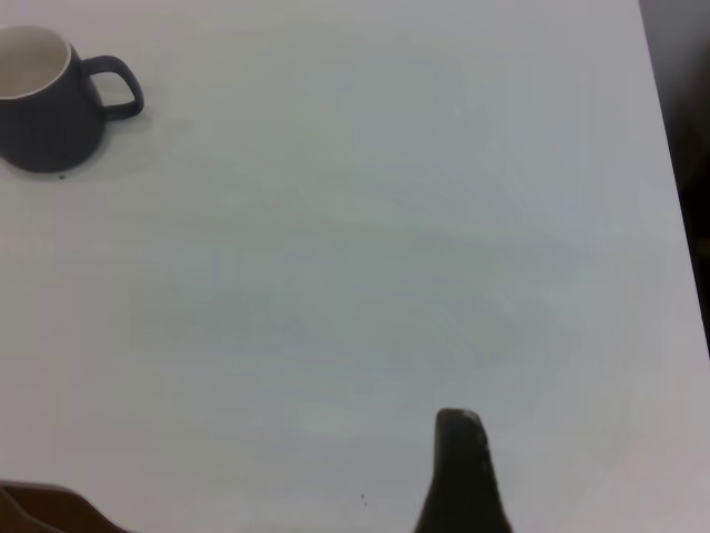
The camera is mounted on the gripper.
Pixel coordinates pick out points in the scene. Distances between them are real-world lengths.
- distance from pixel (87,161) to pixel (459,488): 53.9 centimetres.
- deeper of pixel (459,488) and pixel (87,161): Pixel (87,161).
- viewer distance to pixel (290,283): 52.0 centimetres.
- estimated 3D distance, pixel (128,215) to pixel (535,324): 33.0 centimetres.
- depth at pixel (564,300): 52.3 centimetres.
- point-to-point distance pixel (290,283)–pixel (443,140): 19.3 centimetres.
